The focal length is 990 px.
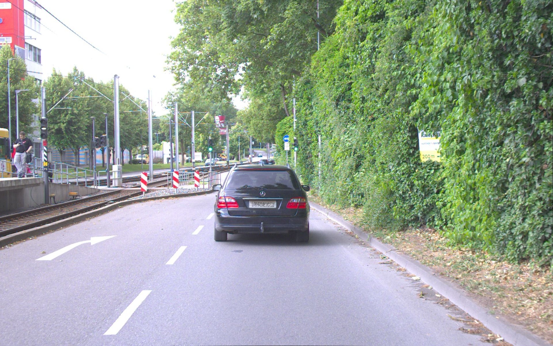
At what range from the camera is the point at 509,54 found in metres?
11.3

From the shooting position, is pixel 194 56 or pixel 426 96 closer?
pixel 426 96

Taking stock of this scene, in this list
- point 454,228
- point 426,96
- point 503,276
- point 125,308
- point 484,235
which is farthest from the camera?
point 454,228

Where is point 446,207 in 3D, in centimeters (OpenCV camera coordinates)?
(284, 63, 1631)

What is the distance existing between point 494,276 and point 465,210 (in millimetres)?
2560

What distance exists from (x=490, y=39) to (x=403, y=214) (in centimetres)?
752

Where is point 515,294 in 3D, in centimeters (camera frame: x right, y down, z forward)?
(245, 126, 1005)

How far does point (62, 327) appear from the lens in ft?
30.4

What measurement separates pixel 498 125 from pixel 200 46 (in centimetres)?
3842

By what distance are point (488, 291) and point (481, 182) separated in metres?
3.02

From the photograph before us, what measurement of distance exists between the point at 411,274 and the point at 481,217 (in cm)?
129

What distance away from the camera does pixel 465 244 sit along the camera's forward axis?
45.6 feet

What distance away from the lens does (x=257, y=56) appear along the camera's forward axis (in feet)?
148

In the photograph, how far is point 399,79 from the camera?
16316 mm

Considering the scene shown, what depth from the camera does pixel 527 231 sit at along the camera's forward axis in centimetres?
1121

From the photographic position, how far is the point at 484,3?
427 inches

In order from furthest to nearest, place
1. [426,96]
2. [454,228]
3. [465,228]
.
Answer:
[454,228] → [426,96] → [465,228]

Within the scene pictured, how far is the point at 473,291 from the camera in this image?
10.8m

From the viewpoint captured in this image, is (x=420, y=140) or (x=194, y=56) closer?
(x=420, y=140)

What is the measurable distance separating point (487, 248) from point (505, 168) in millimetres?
2116

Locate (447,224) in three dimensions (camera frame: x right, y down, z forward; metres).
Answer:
(2.83, 0.90, 16.19)

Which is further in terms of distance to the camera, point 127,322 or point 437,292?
point 437,292

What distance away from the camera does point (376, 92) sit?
18469 millimetres
